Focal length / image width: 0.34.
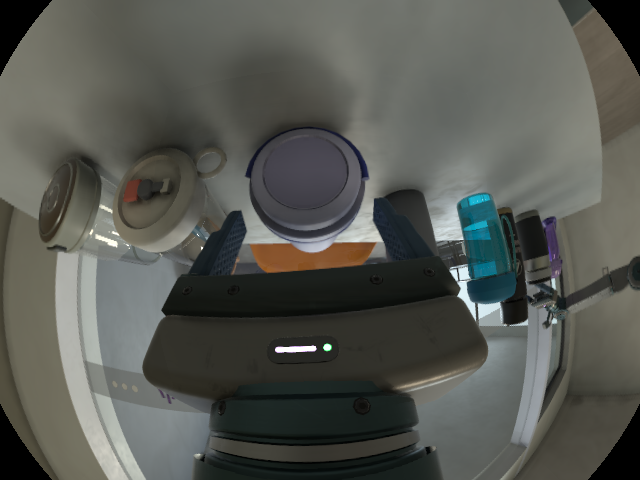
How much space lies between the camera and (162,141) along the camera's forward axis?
11.6cm

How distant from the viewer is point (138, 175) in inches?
4.49

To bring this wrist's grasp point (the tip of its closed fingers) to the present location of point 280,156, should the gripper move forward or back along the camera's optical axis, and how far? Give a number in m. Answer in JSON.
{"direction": "back", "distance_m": 0.044}

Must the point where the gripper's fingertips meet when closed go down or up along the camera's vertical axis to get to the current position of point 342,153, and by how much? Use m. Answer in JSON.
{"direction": "up", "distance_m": 0.031}

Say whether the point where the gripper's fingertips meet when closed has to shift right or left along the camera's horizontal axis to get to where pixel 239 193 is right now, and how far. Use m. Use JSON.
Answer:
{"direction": "left", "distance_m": 0.076}

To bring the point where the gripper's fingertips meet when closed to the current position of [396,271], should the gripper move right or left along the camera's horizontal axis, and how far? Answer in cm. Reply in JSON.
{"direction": "right", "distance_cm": 3.7}

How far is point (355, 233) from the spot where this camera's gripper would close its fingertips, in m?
0.266

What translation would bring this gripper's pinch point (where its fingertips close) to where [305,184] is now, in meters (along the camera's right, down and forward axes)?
(0.001, -0.011, -0.047)

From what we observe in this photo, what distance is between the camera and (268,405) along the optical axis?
3.4cm

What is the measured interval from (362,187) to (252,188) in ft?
0.216

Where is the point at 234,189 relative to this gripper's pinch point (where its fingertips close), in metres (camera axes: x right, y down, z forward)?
(-0.078, -0.032, 0.042)

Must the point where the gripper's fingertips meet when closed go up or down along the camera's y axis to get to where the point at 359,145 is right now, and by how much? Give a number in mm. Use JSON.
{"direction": "up", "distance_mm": 54}

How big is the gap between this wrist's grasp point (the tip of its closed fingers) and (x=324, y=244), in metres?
0.041

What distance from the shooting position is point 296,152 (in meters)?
0.119

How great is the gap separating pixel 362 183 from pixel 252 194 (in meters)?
0.068

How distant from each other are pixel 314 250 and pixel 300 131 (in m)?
0.126

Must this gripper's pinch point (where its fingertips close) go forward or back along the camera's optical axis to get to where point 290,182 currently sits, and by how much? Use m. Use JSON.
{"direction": "back", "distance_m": 0.047}

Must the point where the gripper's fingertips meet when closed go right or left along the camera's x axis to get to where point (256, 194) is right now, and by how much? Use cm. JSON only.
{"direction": "left", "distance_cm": 2.6}

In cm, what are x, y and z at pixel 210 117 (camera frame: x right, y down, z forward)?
(-6.8, -7.6, 10.8)

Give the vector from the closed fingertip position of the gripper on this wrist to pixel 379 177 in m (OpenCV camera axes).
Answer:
(0.069, -0.044, 0.045)
